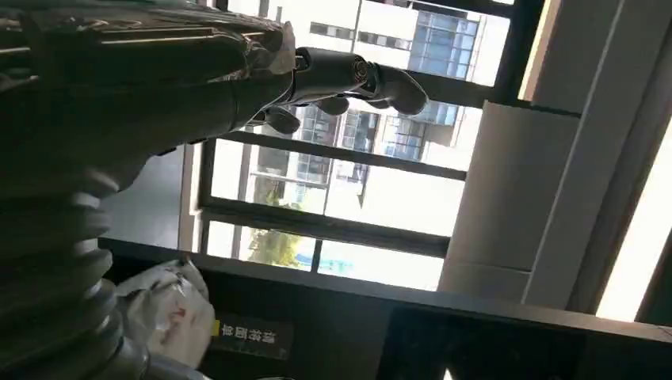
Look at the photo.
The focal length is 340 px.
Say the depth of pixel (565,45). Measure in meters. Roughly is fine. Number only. 1.7
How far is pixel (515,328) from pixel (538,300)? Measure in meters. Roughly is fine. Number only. 1.7
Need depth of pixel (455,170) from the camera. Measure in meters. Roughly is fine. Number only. 2.0
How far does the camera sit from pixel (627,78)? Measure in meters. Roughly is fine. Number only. 1.6
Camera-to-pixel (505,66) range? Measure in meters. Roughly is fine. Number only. 1.9
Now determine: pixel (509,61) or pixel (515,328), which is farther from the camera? pixel (509,61)
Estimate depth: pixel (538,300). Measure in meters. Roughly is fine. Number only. 1.8
